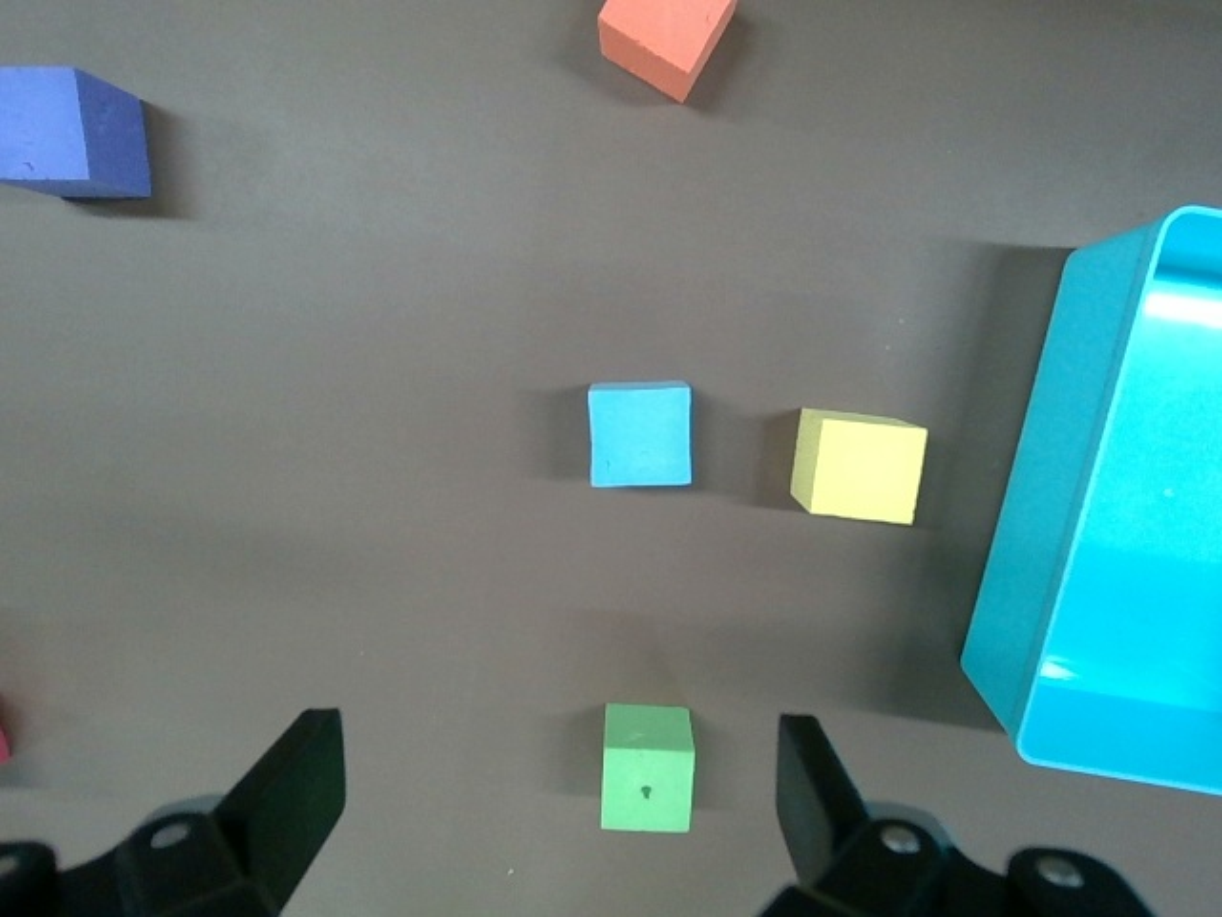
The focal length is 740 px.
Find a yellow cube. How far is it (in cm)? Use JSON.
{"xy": [860, 463], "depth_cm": 44.5}
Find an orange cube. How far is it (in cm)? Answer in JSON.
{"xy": [663, 39], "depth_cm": 41.4}
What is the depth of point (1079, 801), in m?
0.547
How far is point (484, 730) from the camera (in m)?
0.544
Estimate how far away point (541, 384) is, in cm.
50.2
